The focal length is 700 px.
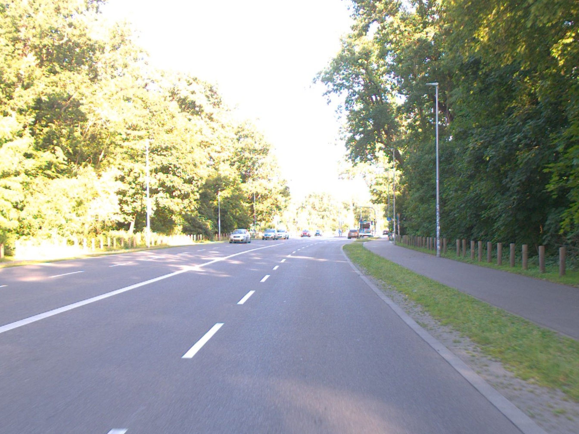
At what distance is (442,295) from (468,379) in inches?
359

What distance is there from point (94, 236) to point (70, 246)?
22.4 ft

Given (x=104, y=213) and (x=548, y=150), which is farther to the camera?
(x=104, y=213)

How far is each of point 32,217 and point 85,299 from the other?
31573mm

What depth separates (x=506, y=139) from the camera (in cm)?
2386

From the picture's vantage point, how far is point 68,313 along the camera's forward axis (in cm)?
1271

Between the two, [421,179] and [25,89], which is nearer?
[421,179]

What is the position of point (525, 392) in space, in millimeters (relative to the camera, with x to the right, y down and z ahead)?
(2314, 1639, 6724)

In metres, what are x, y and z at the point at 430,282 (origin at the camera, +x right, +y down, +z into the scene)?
(4.07, 1.80, 19.89)

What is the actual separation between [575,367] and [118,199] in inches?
2234

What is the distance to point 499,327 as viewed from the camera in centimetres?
1062

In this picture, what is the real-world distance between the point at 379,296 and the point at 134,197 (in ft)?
156

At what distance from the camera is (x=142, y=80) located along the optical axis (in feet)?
234

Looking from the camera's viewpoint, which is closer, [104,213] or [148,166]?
[104,213]

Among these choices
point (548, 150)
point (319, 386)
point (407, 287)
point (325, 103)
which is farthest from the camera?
point (325, 103)

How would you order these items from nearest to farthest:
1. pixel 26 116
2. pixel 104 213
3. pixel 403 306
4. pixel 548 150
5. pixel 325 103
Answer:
pixel 403 306 → pixel 548 150 → pixel 26 116 → pixel 104 213 → pixel 325 103

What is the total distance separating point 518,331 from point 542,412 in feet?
13.7

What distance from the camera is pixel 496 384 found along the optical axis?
23.4 feet

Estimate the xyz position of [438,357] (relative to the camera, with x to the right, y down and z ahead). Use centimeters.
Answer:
(187, 167, 861)

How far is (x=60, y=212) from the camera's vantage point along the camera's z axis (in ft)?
153

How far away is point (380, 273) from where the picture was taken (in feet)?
82.2

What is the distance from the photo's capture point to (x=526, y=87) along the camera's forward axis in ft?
76.9

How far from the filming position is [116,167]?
59.6m
